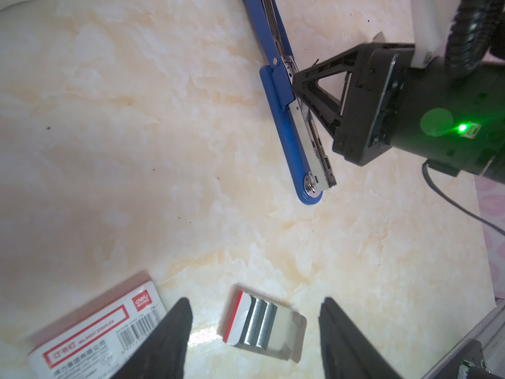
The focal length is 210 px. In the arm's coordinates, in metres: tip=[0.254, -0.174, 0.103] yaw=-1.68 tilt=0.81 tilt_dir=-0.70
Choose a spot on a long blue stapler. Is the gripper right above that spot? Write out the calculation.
Long blue stapler: pixel (304, 151)
Where the gripper would land: (192, 273)
Offset right in the image ≈ 0.109 m
Offset up in the image ≈ 0.110 m
Image right, in the arm's axes = (cos(yaw), sin(yaw)) = (cos(-1.68), sin(-1.68)) = (-0.109, -0.994)
Image up, in the arm's axes = (-sin(yaw), cos(yaw)) = (0.994, -0.109)
Move = offset right · image right + offset up · image up = 0.109 · (-0.109, -0.994) + 0.110 · (0.994, -0.109) = (0.097, -0.120) m
Goal = tip + move = (0.254, -0.174) + (0.097, -0.120) = (0.351, -0.294) m
Length of the move = √(0.097² + (-0.120)²) = 0.154 m
Lined up (within 0.02 m)? 0.154 ≥ 0.02, so no
